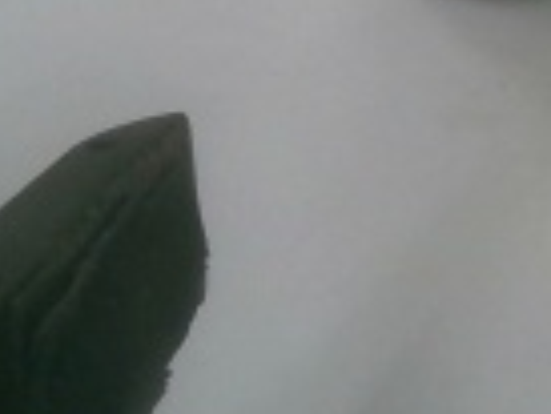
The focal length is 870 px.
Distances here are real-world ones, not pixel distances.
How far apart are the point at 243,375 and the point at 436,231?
52mm

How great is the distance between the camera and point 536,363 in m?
0.172

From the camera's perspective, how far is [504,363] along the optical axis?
0.563 ft

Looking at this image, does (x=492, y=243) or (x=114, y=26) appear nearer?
(x=492, y=243)

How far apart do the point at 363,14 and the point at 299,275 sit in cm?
8.6

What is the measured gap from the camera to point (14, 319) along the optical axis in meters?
0.068

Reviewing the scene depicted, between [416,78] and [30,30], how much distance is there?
96 millimetres

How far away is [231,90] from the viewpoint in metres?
0.215

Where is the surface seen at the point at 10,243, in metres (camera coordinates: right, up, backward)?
(-0.021, -0.003, -0.076)

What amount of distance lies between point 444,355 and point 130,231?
10.5 cm

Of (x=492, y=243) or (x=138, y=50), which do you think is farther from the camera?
(x=138, y=50)

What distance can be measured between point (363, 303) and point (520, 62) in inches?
3.47

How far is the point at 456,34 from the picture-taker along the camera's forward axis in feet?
0.760

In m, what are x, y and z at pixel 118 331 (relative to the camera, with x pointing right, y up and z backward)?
(-0.013, -0.010, -0.080)

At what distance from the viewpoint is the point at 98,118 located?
208mm

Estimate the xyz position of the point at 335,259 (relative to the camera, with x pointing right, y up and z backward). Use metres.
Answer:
(0.013, -0.011, -0.186)

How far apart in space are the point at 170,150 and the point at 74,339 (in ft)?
0.078

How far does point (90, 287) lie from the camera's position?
0.076 m

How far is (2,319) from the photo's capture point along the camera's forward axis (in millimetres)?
68

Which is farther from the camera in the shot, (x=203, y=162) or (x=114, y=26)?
(x=114, y=26)

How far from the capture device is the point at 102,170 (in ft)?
0.285
